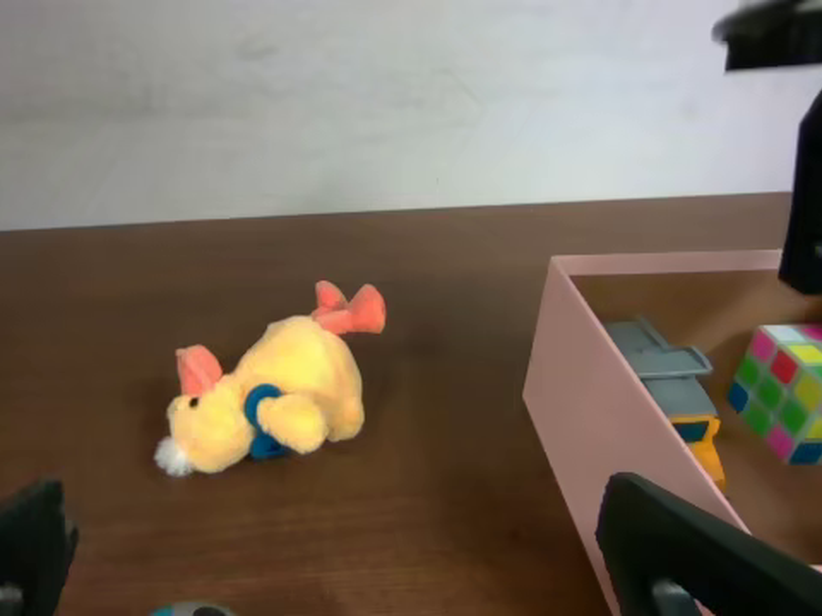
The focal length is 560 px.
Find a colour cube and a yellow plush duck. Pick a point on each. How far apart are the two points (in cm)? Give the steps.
Colour cube: pixel (809, 387), depth: about 29.2 cm
Yellow plush duck: pixel (264, 411), depth: about 29.5 cm
Gap across the image: about 28.9 cm
Depth gap = 29.5 - 29.2 = 0.3 cm
Straight-line distance = sqrt(gap across the image^2 + depth gap^2) = sqrt(28.9^2 + 0.3^2) = 28.9 cm
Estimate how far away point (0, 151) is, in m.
0.568
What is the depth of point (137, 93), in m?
0.547
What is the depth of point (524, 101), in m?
0.567
